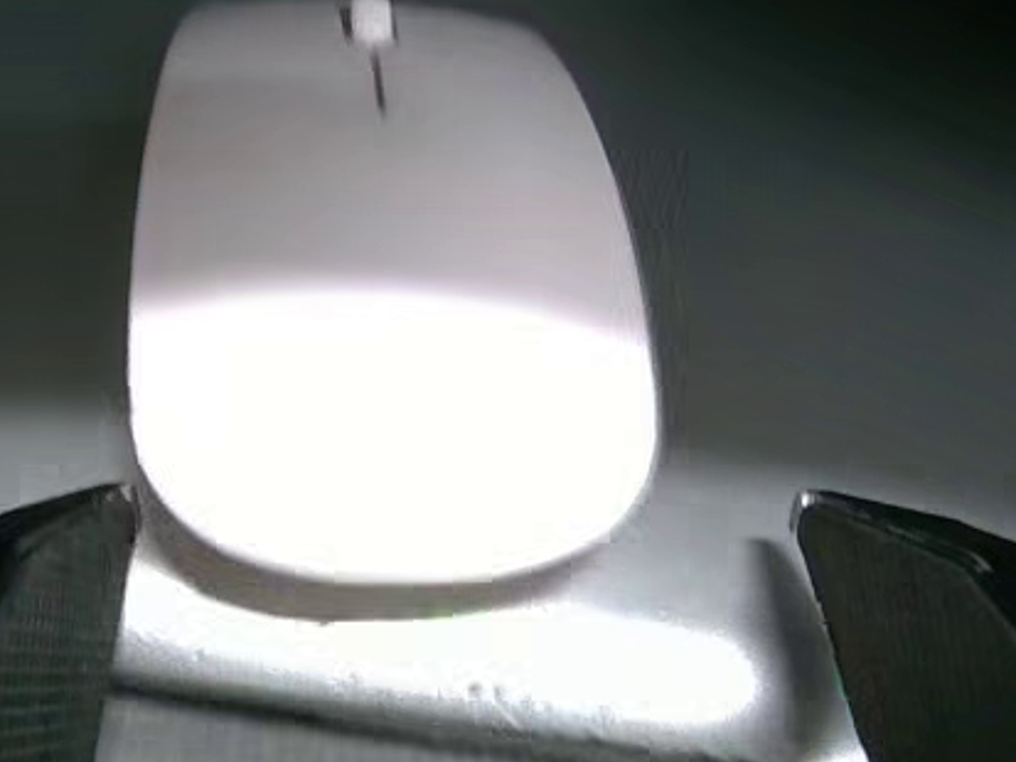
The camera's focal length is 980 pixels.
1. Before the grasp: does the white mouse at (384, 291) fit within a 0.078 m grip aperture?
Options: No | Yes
Yes
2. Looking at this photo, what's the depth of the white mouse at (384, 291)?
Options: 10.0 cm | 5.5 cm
10.0 cm
